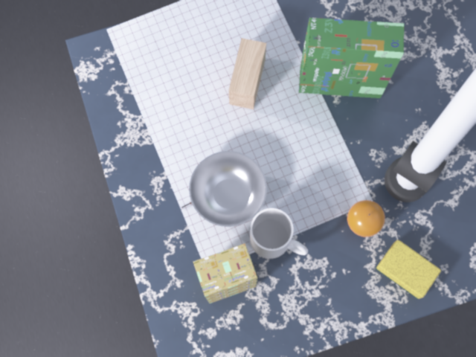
Question: Distance from camera to the sponge @ <408, 269>: does it exceed 200 centimetres?
[A] No
[B] Yes
Answer: A

Question: Which is closer to the camera if you compare the box @ <226, 273> and the bowl @ <227, 188>?
[A] the bowl
[B] the box
Answer: B

Question: Say the depth of the surface at <127, 277>.
[A] 201 centimetres
[B] 120 centimetres
Answer: A

Question: Tell me how far into the scene the surface at <462, 94> sits, measured from the camera.
[A] 46 centimetres
[B] 105 centimetres
[C] 31 centimetres
[D] 70 centimetres
Answer: B

